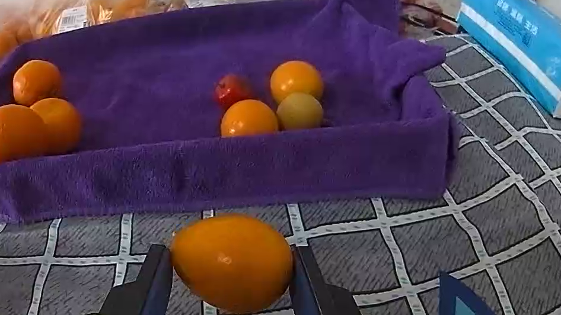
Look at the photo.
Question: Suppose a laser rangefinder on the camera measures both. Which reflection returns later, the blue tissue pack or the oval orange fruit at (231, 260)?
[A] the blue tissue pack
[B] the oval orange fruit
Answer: [A] the blue tissue pack

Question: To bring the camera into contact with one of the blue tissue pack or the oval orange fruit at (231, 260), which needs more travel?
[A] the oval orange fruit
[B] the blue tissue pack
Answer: [B] the blue tissue pack

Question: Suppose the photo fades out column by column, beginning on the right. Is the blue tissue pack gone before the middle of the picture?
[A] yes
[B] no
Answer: [A] yes

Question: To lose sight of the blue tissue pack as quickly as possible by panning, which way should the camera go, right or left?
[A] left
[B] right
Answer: [A] left

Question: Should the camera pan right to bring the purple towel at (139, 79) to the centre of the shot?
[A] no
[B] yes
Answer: [A] no

